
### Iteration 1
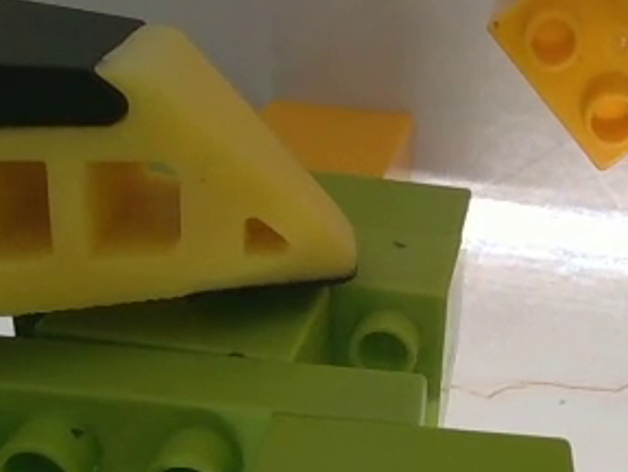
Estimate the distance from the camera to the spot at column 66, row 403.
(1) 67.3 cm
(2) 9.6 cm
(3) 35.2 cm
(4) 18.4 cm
2
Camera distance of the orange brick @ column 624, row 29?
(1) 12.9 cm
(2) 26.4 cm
1
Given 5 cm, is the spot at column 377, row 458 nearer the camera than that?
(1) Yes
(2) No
2
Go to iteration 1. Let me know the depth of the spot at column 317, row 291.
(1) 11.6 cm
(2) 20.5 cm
1
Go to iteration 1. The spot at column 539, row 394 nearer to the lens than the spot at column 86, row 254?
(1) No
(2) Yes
1

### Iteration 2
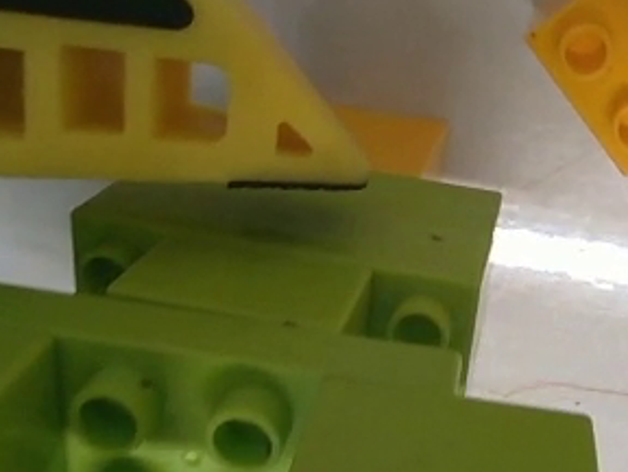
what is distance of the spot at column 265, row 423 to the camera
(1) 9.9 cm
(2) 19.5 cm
1
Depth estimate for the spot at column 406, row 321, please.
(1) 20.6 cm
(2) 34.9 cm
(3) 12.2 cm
3

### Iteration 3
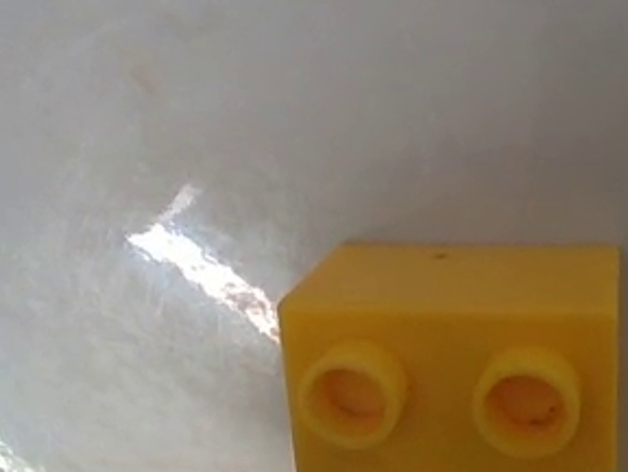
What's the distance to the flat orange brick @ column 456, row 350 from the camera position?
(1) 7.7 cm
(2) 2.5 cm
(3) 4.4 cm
1
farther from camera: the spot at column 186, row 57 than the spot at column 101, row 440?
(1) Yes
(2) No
2

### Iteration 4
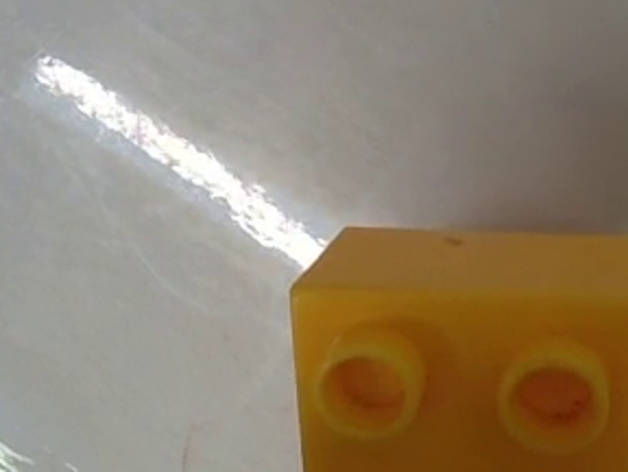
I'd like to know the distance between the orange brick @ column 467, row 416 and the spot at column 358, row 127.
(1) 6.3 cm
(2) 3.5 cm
1
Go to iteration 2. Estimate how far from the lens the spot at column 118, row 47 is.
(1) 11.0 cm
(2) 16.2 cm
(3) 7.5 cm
1
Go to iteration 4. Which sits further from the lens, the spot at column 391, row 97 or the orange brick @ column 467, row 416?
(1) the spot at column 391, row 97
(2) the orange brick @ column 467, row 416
1
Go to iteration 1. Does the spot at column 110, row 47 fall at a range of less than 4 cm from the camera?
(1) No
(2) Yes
1
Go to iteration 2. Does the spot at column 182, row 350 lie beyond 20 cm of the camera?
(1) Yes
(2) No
2
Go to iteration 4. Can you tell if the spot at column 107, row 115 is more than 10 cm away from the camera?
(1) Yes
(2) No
1
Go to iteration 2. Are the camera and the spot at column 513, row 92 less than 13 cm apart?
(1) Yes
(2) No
2
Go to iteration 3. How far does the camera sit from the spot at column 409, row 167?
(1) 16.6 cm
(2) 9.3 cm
2
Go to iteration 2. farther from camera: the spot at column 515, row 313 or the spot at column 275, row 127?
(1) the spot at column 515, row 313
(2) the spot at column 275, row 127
1
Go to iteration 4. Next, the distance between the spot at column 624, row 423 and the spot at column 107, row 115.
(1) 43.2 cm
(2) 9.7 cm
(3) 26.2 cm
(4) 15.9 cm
2
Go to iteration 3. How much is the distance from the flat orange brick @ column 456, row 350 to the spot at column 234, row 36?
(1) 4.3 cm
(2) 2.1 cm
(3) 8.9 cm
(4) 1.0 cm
1
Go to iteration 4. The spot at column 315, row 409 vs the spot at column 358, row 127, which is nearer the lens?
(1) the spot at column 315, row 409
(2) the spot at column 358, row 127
1
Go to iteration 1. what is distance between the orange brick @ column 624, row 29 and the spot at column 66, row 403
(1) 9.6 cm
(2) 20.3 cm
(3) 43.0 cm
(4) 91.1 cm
1
